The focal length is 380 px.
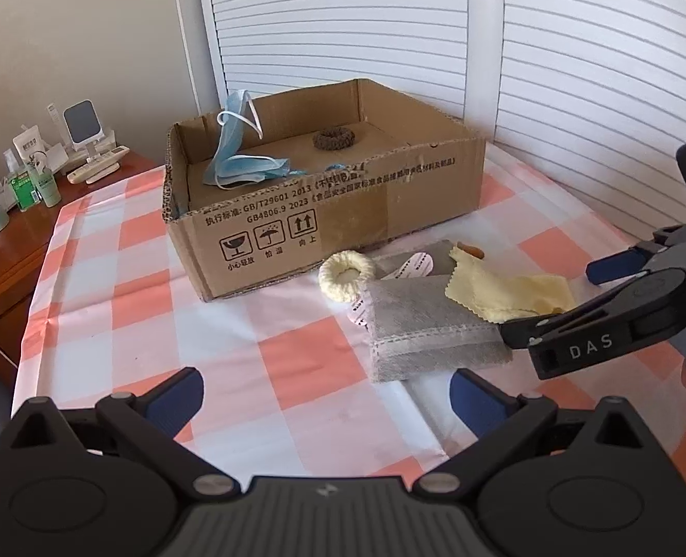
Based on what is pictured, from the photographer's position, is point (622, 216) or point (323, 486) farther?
point (622, 216)

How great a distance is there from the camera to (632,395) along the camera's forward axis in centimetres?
18.7

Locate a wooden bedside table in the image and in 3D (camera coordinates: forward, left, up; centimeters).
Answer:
(22,244), at (46.9, 52.8, 5.8)

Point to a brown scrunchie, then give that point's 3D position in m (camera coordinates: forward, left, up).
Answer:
(335,138), at (0.410, 0.008, 0.156)

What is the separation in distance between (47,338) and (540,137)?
592 mm

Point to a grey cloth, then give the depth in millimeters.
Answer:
(429, 337), 220 millimeters

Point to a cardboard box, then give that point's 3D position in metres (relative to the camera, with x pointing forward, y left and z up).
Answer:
[383, 213], at (0.287, -0.031, 0.049)

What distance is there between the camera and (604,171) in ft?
1.291

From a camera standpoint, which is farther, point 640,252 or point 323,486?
point 640,252

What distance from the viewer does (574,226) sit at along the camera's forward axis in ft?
1.021

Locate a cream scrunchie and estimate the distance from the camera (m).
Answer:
(347,275), 0.282 m

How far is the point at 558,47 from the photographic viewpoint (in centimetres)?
34.5

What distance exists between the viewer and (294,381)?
226 mm

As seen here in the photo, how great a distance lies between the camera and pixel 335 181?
9.97 inches

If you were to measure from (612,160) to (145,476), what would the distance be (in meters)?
0.525

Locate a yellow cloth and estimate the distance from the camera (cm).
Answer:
[512, 293], 21.4 cm

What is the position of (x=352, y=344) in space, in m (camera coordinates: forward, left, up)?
(0.243, -0.006, -0.042)

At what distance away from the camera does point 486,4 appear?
0.369 metres

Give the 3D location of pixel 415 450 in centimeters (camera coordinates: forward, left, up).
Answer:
(18.6, -3.9, -9.0)

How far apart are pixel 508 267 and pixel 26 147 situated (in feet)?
2.412

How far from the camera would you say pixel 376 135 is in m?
0.441

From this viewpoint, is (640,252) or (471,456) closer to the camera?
(471,456)

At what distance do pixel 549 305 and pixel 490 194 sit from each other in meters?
0.178
